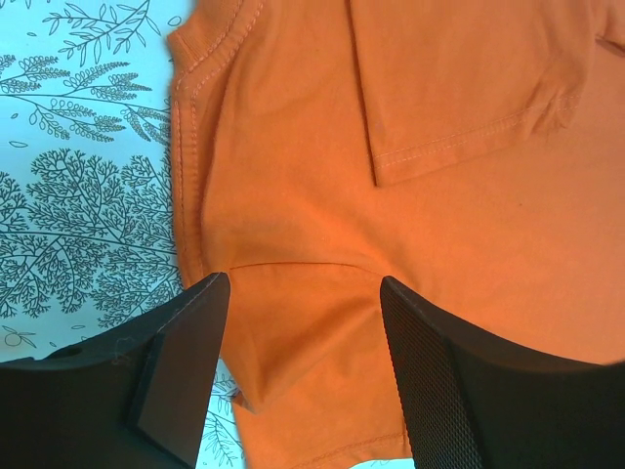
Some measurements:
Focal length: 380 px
Input: From the tips of the fingers, how far forward along the approach axis is the orange cloth located at [313, 109] in centimeters? Answer in a sentence.
Output: Only counting the approach direction, the orange cloth located at [313, 109] is forward of the fingertip plane by 10.2 centimeters.
Input: Determine the left-right offset of the orange cloth located at [313, 109] from the fingertips. Use centimeters. Answer in a sentence.
Output: In the left-right direction, the orange cloth located at [313, 109] is displaced from the claw by 0.6 centimeters to the right.
